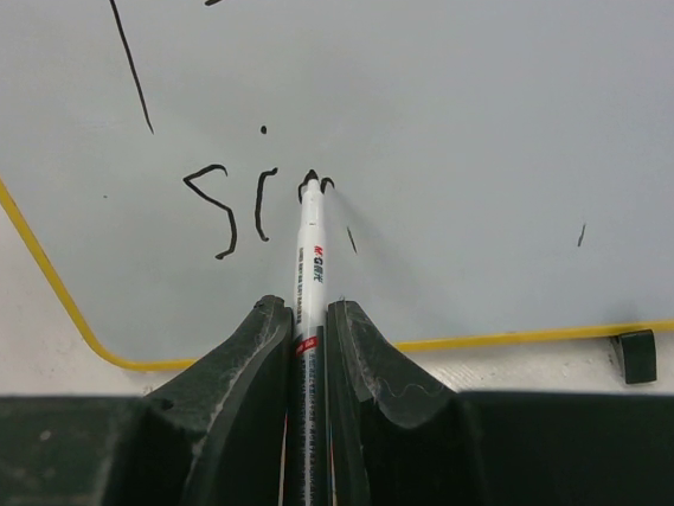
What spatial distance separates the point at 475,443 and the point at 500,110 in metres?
0.18

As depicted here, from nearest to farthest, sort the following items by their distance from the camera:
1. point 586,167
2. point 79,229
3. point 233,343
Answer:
point 233,343 → point 586,167 → point 79,229

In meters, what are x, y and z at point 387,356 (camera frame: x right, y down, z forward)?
(0.010, 0.019, 0.098)

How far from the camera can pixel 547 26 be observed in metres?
0.17

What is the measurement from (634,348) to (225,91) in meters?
0.21

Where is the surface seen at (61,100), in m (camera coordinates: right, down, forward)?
(-0.109, -0.060, 0.198)

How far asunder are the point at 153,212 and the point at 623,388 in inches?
9.20

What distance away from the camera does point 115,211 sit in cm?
22.5

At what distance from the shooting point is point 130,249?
236 mm

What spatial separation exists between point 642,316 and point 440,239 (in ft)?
0.33

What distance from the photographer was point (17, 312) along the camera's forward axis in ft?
1.12

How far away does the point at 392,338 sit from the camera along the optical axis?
0.25m

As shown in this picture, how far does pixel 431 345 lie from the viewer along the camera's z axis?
255mm

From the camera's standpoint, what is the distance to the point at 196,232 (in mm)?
229

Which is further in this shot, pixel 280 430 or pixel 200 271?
pixel 200 271

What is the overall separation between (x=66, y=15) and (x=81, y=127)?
43 millimetres

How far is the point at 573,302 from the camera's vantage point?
0.764 feet

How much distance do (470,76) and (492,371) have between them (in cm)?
15.0

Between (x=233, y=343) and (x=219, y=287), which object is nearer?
(x=233, y=343)

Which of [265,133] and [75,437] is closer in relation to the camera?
[75,437]

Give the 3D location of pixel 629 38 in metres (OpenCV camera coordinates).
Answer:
(0.097, -0.071, 0.171)

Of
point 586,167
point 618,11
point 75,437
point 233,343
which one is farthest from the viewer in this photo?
point 586,167

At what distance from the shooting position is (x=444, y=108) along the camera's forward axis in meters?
0.19
